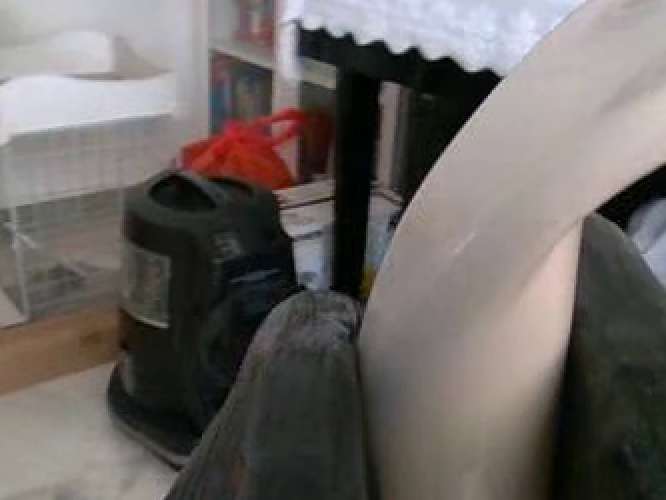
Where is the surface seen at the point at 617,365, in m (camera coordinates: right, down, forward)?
(0.025, 0.010, 0.069)

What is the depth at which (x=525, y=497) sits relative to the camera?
0.08 metres

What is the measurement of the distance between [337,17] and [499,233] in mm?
1161

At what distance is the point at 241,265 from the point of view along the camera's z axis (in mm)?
1105

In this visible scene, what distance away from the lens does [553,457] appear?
76 millimetres

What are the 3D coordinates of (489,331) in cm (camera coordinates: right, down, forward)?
(1.3, 0.7, 6.7)

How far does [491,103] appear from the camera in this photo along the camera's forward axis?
0.07 meters

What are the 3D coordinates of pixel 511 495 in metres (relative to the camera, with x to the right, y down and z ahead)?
(0.017, 0.024, 0.076)

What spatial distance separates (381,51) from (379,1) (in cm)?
6.5

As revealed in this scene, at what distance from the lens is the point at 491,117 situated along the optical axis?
67mm

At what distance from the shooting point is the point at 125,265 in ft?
3.98

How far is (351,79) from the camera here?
1.24 m

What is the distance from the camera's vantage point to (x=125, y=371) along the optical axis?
1258 mm

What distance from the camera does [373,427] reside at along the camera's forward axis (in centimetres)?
7.7

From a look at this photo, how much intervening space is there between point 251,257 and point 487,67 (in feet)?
1.30
